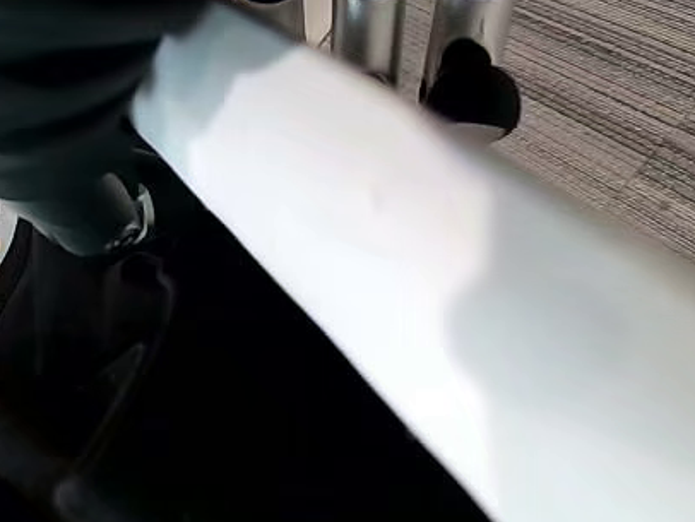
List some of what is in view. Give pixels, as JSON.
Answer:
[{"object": "black cloth", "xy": [180, 452]}]

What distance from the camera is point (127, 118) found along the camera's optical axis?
8.0 centimetres

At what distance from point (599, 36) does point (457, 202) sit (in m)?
0.623

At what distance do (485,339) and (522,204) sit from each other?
16 mm

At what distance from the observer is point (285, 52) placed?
0.070 meters

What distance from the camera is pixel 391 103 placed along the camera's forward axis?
6.8 centimetres

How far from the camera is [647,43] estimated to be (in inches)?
22.21

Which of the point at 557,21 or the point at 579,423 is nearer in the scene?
the point at 579,423

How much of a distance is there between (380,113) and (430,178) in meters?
0.011

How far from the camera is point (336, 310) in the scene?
71 mm

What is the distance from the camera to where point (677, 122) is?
539 mm

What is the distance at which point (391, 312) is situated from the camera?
6.8cm

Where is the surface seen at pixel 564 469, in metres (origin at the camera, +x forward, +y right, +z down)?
(0.058, 0.022, 0.021)

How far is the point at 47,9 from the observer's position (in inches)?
1.99

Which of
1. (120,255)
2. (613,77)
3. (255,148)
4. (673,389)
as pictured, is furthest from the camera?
(613,77)

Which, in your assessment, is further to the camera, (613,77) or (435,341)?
(613,77)

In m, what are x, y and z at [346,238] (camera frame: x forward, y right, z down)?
(0.070, 0.000, -0.003)
